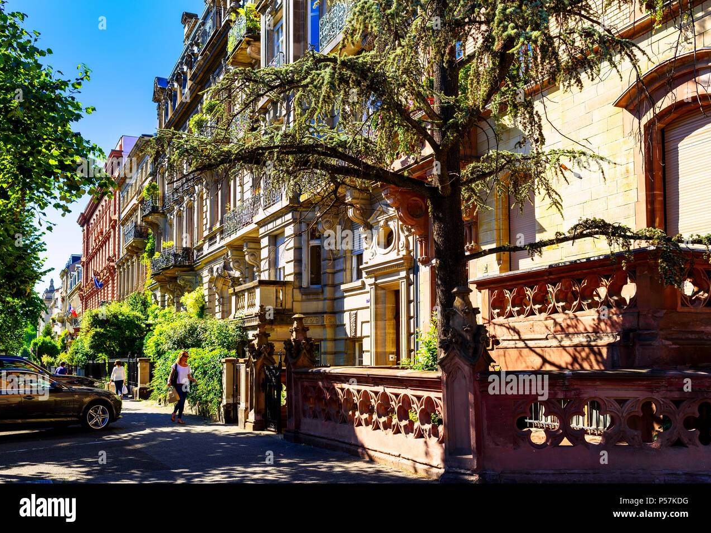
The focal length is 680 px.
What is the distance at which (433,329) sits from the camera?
519 inches

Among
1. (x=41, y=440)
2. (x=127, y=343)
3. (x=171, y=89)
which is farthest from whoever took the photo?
(x=171, y=89)

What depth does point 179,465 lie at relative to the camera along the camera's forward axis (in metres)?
10.1

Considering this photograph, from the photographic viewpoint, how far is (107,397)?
52.5 ft

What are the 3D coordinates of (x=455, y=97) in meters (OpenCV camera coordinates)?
(1.47, -2.49, 9.95)

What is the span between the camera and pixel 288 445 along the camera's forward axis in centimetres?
1201

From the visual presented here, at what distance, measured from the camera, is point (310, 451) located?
1118cm

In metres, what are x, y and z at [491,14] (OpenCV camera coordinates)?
(1.85, -3.43, 9.23)

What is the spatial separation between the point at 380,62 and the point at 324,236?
12.9 m

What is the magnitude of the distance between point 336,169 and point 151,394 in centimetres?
1915

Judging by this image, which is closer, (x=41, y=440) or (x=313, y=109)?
(x=313, y=109)

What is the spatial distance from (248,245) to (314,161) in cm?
1825

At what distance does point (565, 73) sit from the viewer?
901 cm

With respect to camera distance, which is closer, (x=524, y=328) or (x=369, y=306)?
(x=524, y=328)

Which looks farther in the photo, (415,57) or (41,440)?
(41,440)

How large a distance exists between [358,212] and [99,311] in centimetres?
2332

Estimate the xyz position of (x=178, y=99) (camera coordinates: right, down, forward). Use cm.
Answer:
(-1135, -1072, 4341)

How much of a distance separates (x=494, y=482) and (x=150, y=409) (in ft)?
57.5

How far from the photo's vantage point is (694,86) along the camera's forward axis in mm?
10756

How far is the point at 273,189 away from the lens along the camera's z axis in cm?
1020

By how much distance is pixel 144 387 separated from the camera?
28.1 meters

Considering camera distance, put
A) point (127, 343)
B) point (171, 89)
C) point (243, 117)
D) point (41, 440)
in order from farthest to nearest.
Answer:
point (171, 89), point (127, 343), point (41, 440), point (243, 117)
